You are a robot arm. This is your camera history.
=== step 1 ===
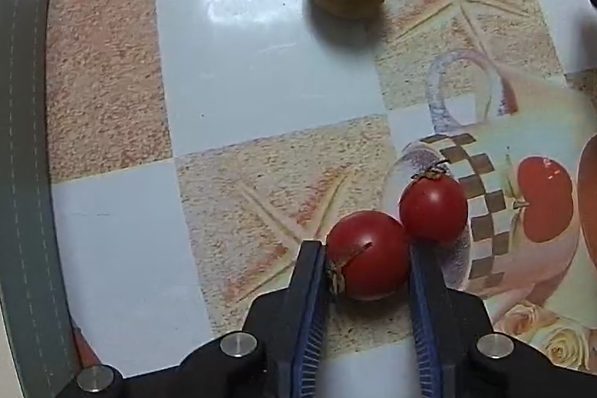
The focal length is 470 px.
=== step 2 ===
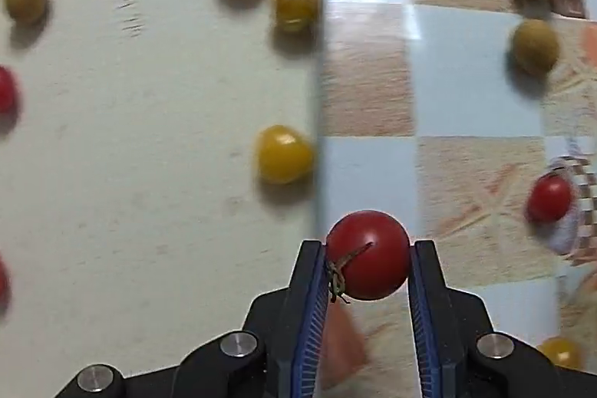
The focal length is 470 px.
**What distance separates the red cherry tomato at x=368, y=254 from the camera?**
11.2 centimeters.

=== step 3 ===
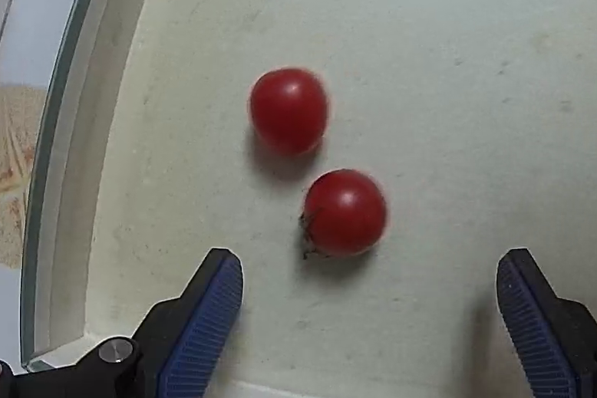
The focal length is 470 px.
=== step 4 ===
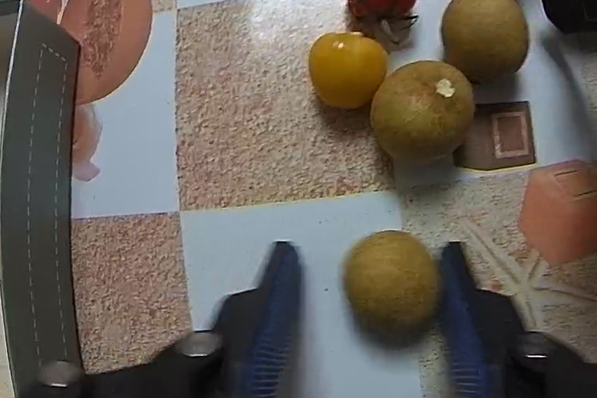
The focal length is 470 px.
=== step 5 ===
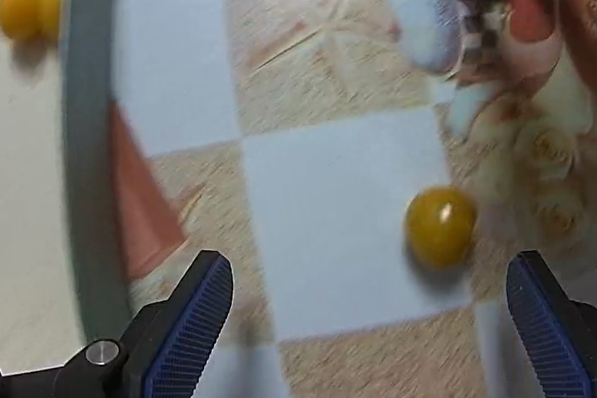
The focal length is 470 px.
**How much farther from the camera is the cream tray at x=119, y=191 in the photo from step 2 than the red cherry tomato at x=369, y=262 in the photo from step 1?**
6.3 centimeters.

